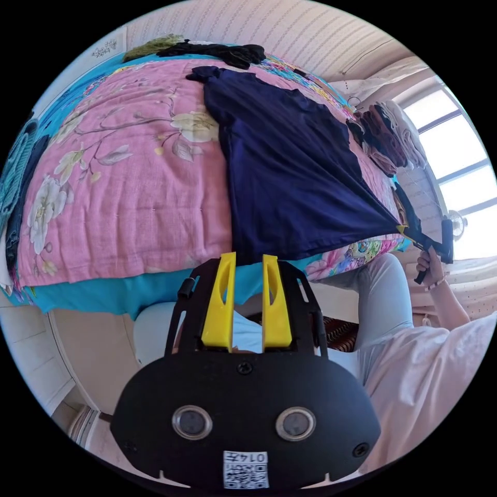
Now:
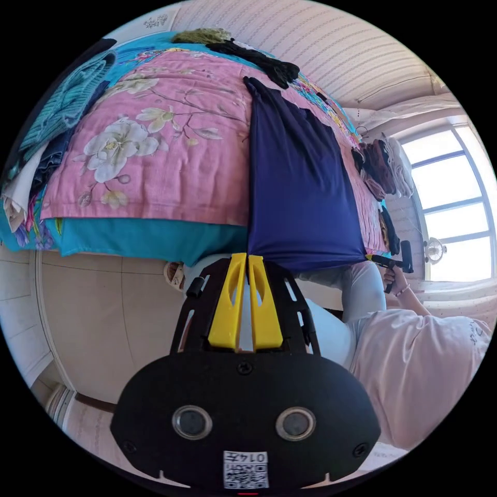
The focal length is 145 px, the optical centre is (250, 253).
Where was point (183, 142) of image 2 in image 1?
[87, 182]
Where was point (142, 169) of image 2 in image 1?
[58, 231]
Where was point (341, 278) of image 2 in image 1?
[358, 281]
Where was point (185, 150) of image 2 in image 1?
[87, 193]
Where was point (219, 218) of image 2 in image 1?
[133, 268]
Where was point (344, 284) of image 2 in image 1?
[360, 291]
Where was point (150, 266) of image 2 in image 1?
hidden
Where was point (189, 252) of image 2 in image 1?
[125, 307]
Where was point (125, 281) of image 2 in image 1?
hidden
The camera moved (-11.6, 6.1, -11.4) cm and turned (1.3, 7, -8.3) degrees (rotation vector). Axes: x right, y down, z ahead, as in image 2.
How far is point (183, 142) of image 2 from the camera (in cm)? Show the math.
Match in image 1: (87, 182)
Lens distortion: too large to triangulate
Depth by eye ≈ 19.8 cm
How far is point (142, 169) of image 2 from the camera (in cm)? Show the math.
Match in image 1: (58, 231)
Lens distortion: too large to triangulate
Depth by eye ≈ 16.7 cm
